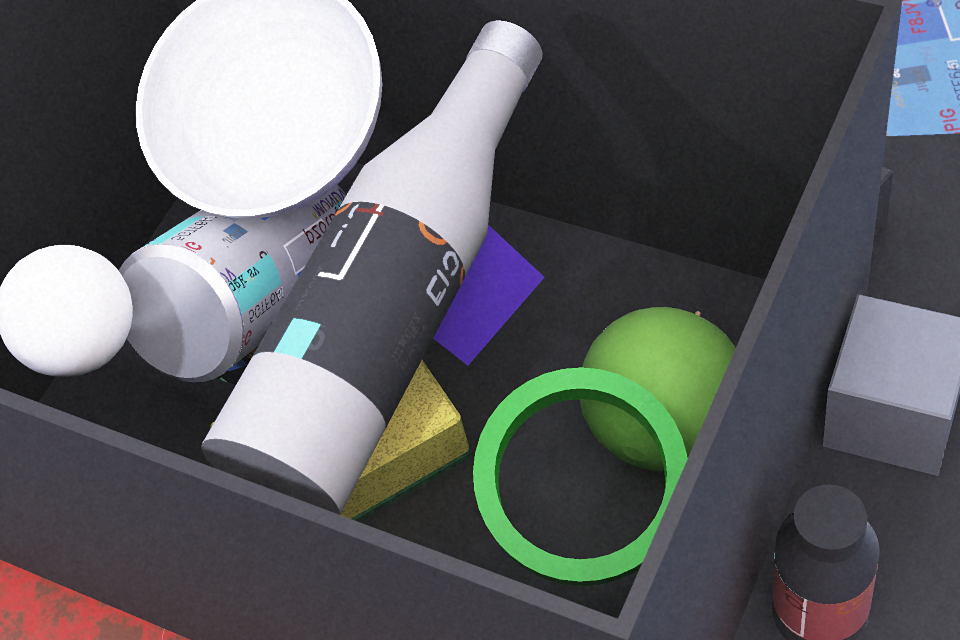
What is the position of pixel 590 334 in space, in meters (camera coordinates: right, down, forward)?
(0.059, 0.008, 0.834)

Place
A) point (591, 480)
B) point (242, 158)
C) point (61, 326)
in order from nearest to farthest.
point (61, 326) < point (242, 158) < point (591, 480)

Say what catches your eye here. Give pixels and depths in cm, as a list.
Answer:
- cube (895, 385): 73.1 cm
- bowl (258, 103): 74.3 cm

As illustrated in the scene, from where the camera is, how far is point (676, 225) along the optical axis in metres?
0.833

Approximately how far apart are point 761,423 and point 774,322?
5.7 centimetres

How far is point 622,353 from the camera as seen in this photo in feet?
2.403

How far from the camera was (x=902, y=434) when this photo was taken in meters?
0.744

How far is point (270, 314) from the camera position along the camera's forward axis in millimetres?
703

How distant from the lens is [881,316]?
2.469 feet

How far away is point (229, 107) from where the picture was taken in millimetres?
746

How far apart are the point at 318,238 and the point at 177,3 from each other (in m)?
0.209

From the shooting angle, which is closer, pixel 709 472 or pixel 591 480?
pixel 709 472

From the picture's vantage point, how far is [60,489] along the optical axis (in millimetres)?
652

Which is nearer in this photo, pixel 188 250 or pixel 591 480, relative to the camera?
pixel 188 250

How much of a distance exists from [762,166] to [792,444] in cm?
13.7

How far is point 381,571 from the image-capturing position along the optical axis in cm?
55.8

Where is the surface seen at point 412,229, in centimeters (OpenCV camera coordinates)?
(-2.7, -3.6, 62.7)

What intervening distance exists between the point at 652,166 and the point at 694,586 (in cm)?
27.4
